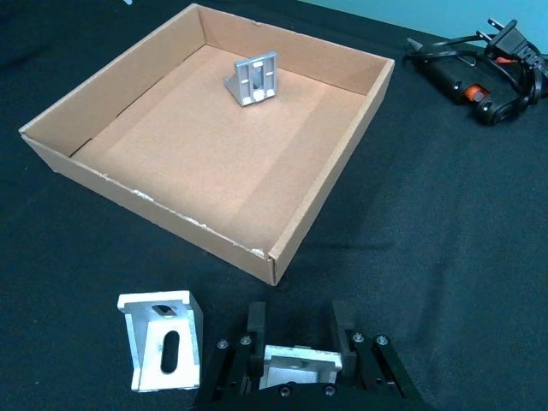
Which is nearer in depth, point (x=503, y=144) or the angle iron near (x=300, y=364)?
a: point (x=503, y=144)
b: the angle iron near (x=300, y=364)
b
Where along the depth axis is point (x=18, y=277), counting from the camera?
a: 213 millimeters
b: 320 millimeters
a
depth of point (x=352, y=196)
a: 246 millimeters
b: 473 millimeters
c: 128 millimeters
a
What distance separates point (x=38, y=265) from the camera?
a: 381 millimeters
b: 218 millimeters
b
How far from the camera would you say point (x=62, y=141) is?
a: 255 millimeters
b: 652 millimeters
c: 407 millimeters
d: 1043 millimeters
a
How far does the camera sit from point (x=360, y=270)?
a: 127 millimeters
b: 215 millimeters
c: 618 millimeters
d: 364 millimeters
b
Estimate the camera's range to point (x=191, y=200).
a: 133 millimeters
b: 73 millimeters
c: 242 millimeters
c
